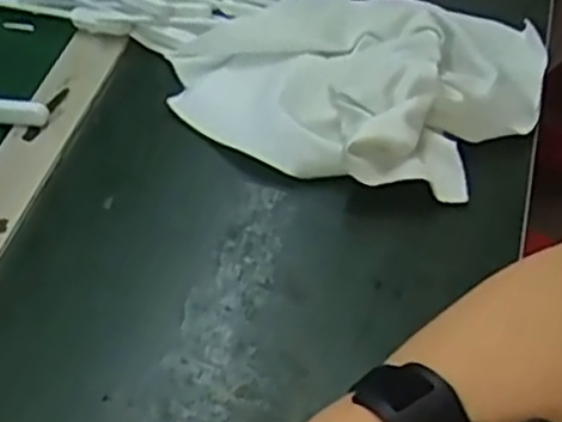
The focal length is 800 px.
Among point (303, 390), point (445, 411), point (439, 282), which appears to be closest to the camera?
point (445, 411)

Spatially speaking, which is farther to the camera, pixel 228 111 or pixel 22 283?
pixel 228 111

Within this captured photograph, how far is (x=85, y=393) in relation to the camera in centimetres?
41.1

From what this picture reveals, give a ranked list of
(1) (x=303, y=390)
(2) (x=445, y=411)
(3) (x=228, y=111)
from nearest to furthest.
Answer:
(2) (x=445, y=411) → (1) (x=303, y=390) → (3) (x=228, y=111)

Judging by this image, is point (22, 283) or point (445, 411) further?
point (22, 283)

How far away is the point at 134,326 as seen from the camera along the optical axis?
0.443 meters

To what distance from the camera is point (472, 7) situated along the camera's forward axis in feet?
2.157

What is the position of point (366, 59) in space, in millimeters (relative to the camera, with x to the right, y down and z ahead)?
(58, -102, 563)

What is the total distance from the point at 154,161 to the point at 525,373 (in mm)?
273

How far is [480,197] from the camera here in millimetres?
510

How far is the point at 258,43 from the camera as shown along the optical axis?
59.6cm

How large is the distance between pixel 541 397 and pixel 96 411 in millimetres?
219

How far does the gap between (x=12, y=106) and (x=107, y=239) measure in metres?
0.122

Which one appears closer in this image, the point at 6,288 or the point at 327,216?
the point at 6,288

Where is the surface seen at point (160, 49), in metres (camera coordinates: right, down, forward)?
(-0.087, -0.115, 0.599)

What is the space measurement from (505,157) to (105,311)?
27.8cm

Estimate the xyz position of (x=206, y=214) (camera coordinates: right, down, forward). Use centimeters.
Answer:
(-4.7, 0.3, 50.2)

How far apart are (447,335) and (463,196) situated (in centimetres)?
15.7

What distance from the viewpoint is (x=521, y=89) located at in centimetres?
56.7

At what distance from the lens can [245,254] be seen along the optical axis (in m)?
0.483

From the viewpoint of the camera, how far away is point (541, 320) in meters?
0.364

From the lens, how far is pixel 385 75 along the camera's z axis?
1.767ft

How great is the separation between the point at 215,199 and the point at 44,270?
0.114 metres
